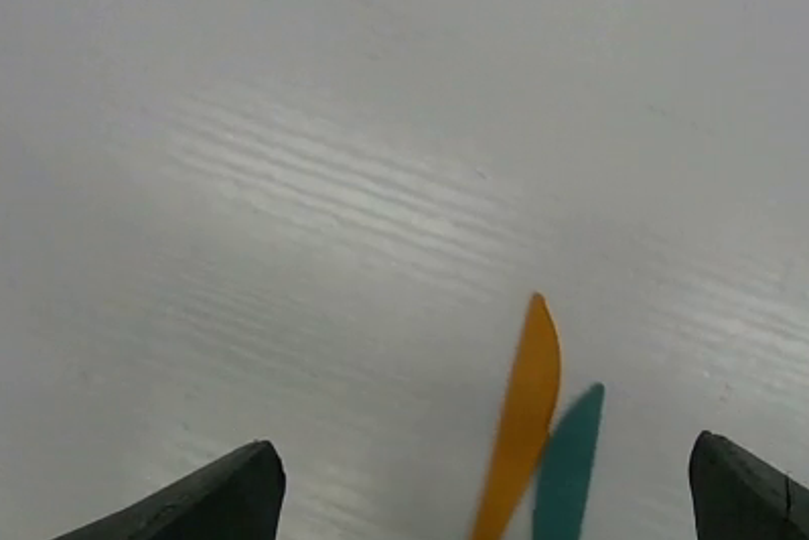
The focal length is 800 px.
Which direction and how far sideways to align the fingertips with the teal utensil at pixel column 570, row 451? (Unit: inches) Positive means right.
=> +0.8
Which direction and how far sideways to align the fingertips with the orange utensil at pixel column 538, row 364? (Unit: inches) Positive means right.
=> +0.5
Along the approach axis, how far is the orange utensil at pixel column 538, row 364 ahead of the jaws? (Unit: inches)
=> 2.3
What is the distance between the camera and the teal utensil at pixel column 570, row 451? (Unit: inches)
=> 8.7
